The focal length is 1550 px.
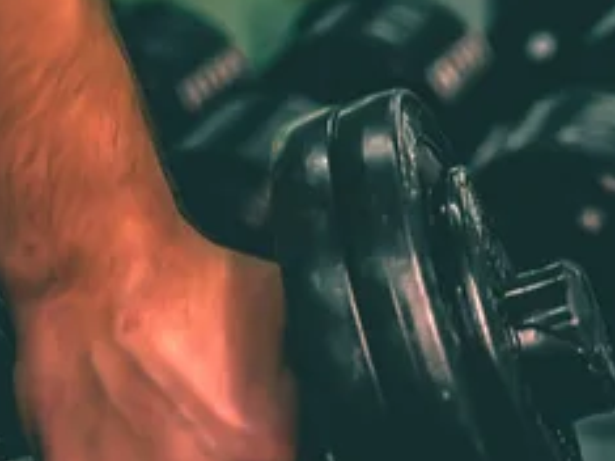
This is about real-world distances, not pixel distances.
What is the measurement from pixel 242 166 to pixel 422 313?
2.33 ft

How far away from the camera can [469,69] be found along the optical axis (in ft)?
5.30

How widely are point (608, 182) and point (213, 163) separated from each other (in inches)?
12.0

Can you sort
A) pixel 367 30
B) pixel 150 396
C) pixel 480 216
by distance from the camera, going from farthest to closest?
1. pixel 367 30
2. pixel 480 216
3. pixel 150 396

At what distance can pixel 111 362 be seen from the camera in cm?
51

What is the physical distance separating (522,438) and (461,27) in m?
1.17

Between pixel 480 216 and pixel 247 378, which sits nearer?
pixel 247 378

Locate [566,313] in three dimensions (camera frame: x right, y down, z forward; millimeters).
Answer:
(94, 30, 563)

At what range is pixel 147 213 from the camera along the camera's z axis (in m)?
0.53

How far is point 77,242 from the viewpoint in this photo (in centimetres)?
52

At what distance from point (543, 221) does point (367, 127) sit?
2.11ft

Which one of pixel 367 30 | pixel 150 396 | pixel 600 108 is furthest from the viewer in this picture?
pixel 367 30

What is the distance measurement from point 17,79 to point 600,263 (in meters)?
0.75

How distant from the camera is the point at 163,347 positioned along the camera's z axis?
504 mm

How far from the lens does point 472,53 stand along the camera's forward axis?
1635 millimetres

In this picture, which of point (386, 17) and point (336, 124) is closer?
point (336, 124)

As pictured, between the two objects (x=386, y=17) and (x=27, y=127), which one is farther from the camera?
(x=386, y=17)

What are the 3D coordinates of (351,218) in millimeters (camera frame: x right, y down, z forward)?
(15, -4, 528)

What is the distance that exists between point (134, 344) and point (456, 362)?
0.11 meters

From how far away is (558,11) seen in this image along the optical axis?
71.8 inches

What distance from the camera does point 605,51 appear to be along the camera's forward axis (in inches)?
54.7

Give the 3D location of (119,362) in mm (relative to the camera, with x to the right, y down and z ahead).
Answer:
(-62, 43, 506)

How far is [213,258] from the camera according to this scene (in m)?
0.53
